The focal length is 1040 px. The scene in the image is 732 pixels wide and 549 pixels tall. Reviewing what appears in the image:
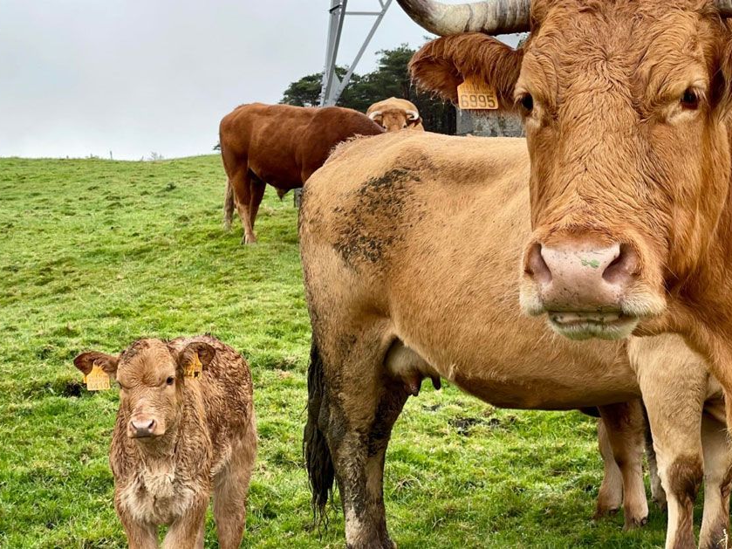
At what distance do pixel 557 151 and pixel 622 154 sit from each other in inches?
8.2

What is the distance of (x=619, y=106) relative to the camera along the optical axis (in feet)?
9.73

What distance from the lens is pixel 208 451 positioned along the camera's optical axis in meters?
6.37

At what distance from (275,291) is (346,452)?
8.44m

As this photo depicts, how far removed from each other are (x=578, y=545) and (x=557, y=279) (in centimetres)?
427

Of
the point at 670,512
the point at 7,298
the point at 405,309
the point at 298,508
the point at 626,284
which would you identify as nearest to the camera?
the point at 626,284

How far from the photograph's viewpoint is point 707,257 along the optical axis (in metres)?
3.34

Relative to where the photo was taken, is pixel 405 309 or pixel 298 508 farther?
pixel 298 508

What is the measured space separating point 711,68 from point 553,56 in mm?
472

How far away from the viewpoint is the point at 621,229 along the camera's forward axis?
283 cm

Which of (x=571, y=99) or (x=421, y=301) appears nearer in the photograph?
(x=571, y=99)

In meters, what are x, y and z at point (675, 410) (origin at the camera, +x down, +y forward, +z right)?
(0.64, 4.85, 1.45)

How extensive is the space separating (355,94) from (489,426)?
22.8 metres

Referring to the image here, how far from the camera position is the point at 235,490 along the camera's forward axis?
681 cm

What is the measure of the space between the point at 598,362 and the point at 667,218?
2.22 metres

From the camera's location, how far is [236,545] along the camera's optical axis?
21.8 feet

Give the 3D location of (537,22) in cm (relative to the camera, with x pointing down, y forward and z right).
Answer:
(-83, 343, 57)

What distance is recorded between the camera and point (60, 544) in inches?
277

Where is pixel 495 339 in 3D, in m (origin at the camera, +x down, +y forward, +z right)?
(0.34, 5.45, 0.68)

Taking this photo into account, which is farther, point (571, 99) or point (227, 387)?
point (227, 387)

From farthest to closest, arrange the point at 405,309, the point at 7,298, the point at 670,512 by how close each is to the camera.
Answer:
the point at 7,298 > the point at 405,309 > the point at 670,512

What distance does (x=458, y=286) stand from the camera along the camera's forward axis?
565cm

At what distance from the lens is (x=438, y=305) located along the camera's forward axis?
575 cm
